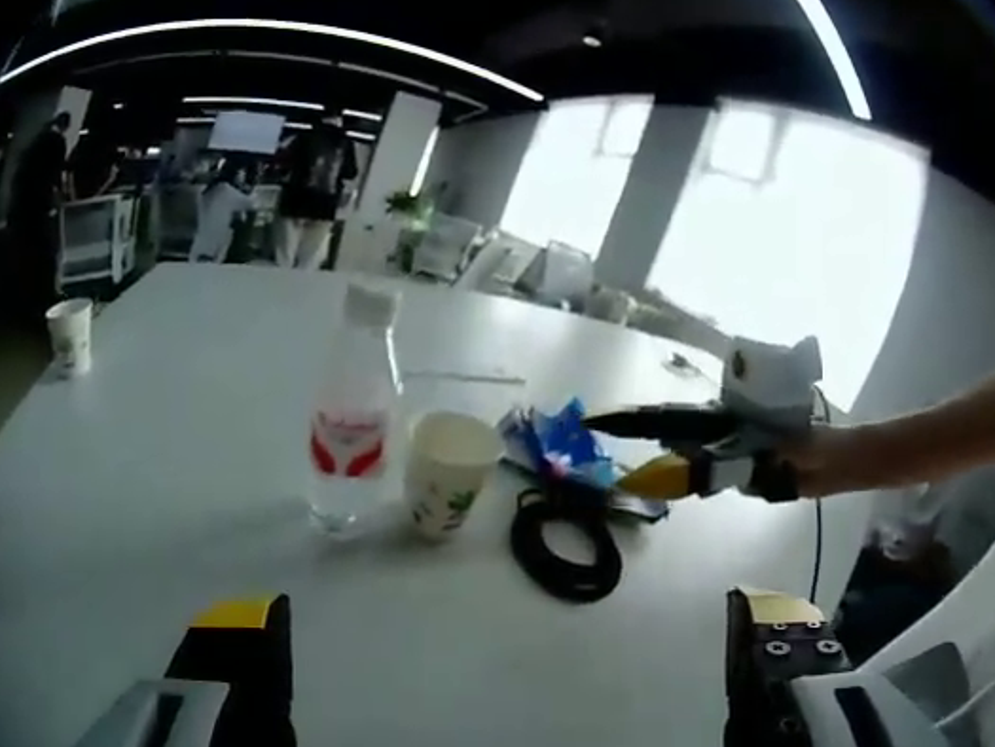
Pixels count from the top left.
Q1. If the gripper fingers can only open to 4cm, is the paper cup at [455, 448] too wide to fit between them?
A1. Yes

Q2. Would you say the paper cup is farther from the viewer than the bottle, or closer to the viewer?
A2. farther

